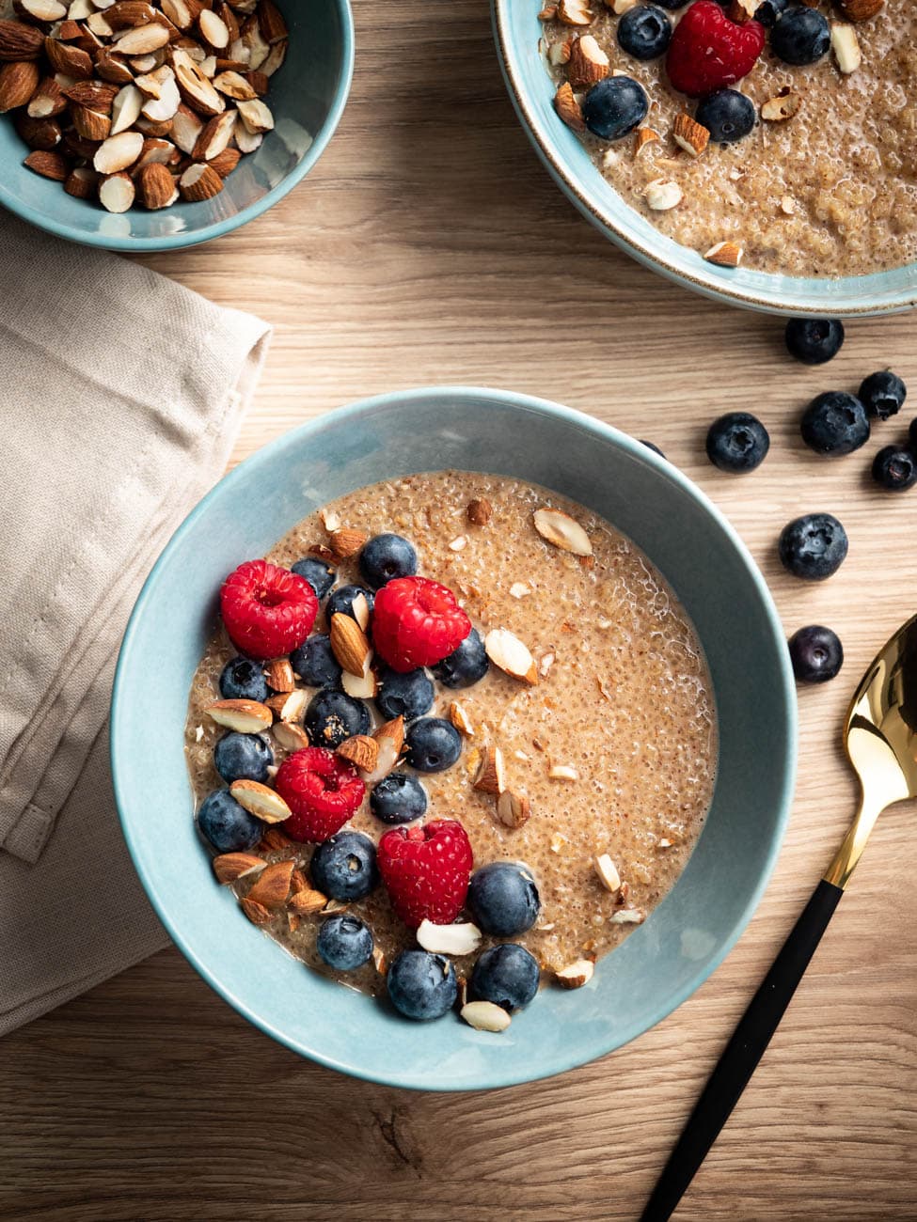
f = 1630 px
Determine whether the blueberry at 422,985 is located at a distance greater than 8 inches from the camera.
yes
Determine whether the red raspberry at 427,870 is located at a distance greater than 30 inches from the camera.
no
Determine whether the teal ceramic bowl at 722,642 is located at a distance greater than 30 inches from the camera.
no
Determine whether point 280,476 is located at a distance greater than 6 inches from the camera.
yes
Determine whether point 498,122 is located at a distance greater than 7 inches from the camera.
yes
